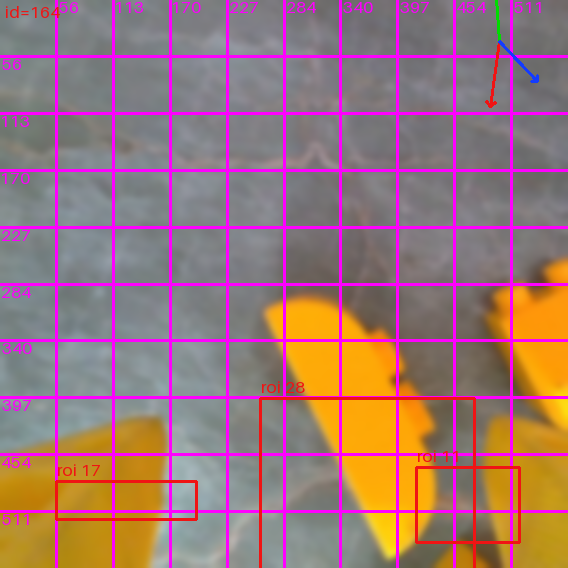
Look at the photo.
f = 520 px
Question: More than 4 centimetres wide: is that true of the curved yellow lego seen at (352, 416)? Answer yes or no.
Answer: No.

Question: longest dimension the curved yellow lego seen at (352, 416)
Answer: It's about 5.8 centimetres long.

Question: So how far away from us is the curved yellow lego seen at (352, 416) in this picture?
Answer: Around 11.8 centimetres.

